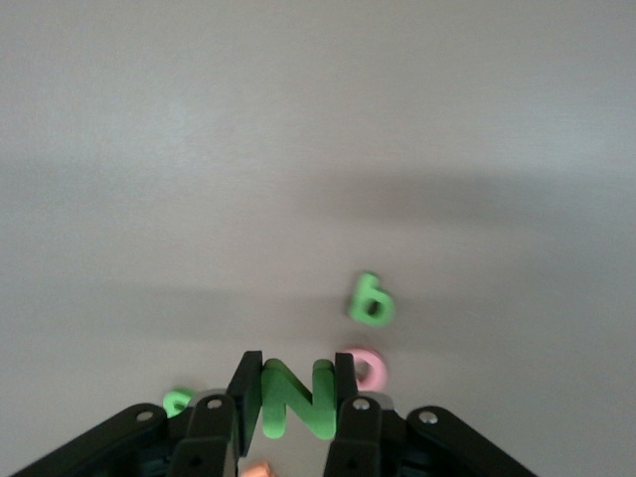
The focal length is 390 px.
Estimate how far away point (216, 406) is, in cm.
11.6
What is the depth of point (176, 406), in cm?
26.9
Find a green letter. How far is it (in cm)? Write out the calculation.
Location: (372, 307)
Edges: (354, 294), (394, 306)
Apparent size = sqrt((394 - 354)^2 + (306 - 294)^2) = 42 px
Physical size ≈ 2.7 cm
Depth = focal length * physical size / apparent size = 390 * 2.7 / 42 = 25.1 cm
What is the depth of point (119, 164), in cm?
24.1
